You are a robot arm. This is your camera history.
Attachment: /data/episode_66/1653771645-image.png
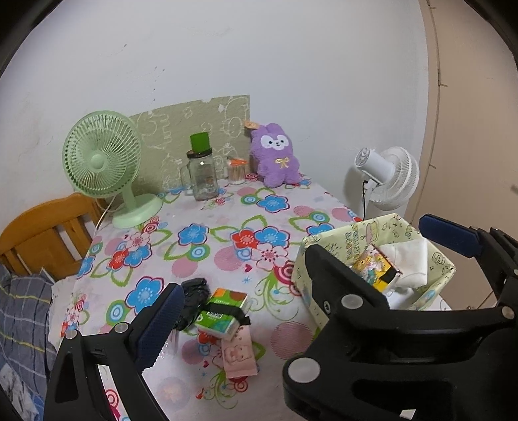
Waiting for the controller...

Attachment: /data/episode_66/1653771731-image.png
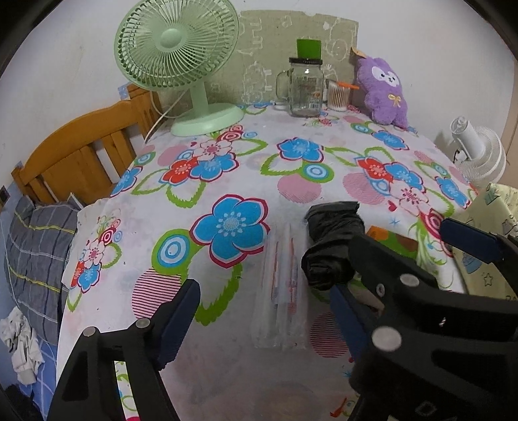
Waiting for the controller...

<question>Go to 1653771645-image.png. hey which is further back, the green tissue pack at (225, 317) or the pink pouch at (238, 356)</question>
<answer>The green tissue pack is further away.</answer>
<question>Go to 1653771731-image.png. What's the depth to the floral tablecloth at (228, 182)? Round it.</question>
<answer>It's about 0.26 metres away.</answer>
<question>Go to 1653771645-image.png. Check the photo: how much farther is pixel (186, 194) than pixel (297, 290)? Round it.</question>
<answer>It's 0.32 metres farther away.</answer>
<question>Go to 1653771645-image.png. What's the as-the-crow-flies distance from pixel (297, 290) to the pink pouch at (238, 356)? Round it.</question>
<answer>0.14 metres or so.</answer>
